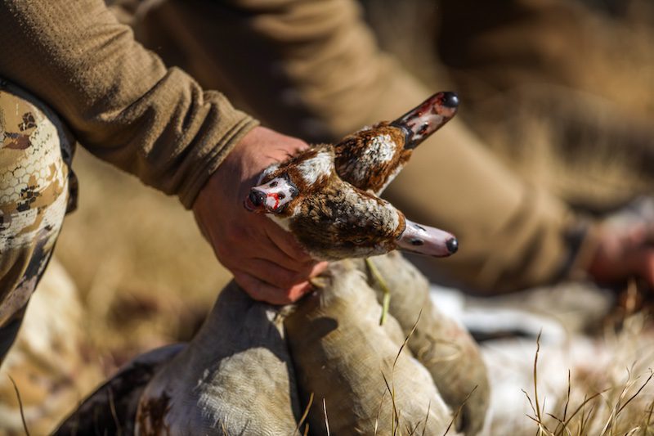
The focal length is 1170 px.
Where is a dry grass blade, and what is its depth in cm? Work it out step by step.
Location: (536, 379)
Edge pixels: (538, 332), (539, 427)
Size in the image = √((539 − 538)² + (427 − 332)²) = 95 px
Physical size ≈ 8.5 cm
Depth = focal length × physical size / size in the image = 1170 × 8.5 / 95 = 104.7 cm
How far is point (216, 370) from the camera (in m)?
1.05
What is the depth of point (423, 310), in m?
1.14
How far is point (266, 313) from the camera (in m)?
1.08
